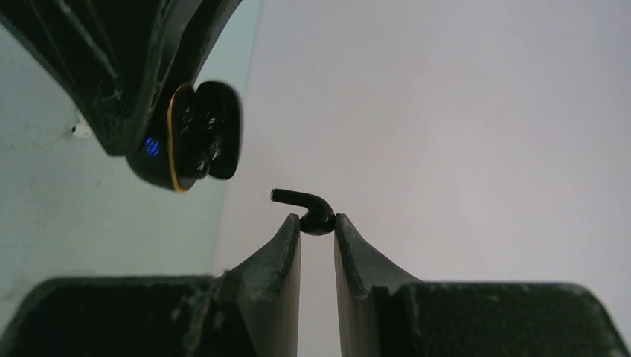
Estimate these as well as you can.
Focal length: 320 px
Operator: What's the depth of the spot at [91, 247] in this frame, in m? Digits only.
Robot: 0.374
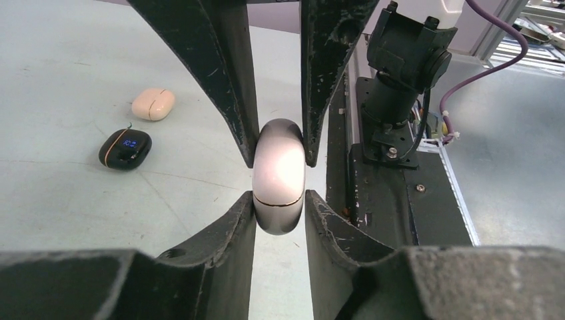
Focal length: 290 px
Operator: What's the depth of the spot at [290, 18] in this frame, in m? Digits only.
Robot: 0.634
